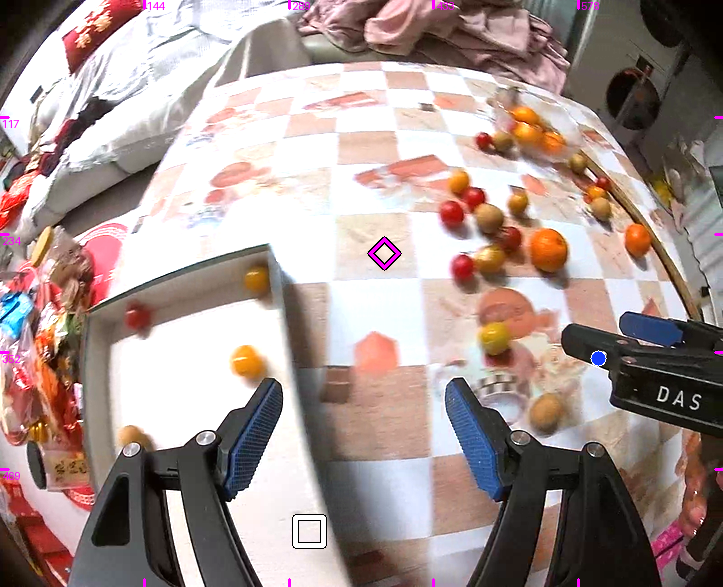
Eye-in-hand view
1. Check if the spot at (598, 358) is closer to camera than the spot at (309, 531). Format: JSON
{"result": true}
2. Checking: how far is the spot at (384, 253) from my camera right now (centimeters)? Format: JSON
{"result_cm": 21.1}
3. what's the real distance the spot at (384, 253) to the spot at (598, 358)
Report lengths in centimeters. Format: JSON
{"result_cm": 16.4}
